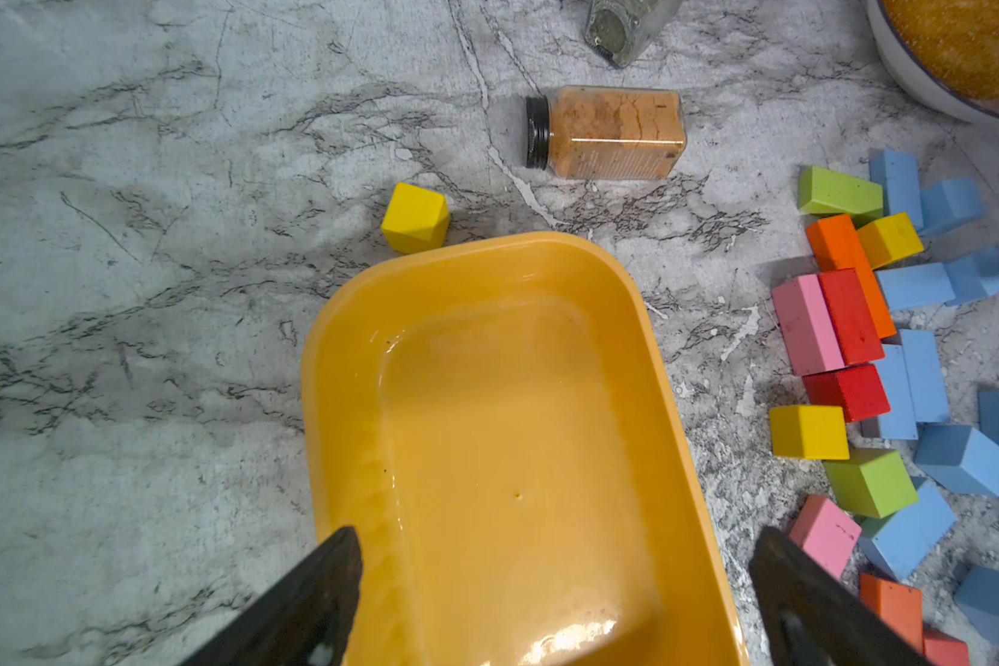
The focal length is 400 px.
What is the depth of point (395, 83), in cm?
28.7
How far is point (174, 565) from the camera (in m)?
0.206
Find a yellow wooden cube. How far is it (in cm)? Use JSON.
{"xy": [888, 239], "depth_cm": 28.0}
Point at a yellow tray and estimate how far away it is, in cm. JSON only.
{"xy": [499, 452], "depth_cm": 23.9}
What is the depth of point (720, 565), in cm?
18.0
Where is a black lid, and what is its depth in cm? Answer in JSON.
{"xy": [535, 103], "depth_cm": 25.2}
